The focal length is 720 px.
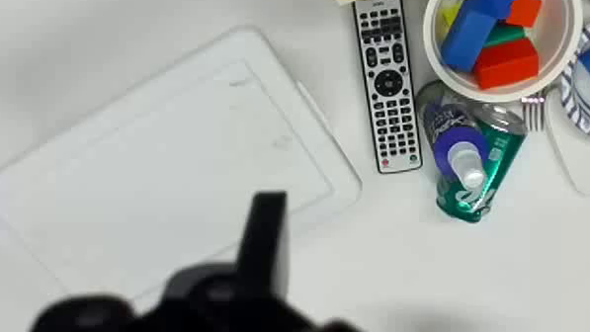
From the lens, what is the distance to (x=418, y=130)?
0.783 meters

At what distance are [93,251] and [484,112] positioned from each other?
41.9cm

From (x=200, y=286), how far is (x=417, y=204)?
2.423 ft

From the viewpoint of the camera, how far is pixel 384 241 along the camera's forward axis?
33.92 inches

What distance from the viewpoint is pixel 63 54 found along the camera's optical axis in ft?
2.510

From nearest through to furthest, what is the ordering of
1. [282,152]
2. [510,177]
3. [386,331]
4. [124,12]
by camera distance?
[282,152] < [124,12] < [510,177] < [386,331]

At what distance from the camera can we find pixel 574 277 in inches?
34.66

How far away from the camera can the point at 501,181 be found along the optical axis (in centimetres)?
78.3

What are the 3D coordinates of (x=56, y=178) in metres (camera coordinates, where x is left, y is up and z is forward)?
(0.211, -0.010, 0.664)

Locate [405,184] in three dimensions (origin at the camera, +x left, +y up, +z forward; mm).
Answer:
(-128, -21, 829)

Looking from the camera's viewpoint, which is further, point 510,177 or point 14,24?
point 510,177

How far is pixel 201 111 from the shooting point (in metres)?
0.637

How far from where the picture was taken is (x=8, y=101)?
788 millimetres

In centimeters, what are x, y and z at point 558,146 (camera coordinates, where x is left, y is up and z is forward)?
(-30.0, 2.2, 80.5)

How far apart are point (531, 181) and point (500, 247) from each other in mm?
93

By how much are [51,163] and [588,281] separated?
25.05 inches

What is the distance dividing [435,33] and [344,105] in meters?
0.126

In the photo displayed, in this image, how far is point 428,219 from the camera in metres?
0.848

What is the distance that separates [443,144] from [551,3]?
0.192 meters

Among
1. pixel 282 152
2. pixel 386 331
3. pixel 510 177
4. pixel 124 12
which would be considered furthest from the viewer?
pixel 386 331

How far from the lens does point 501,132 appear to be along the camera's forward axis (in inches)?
29.50

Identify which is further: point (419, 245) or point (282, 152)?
point (419, 245)

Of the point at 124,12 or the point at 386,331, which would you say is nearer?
the point at 124,12
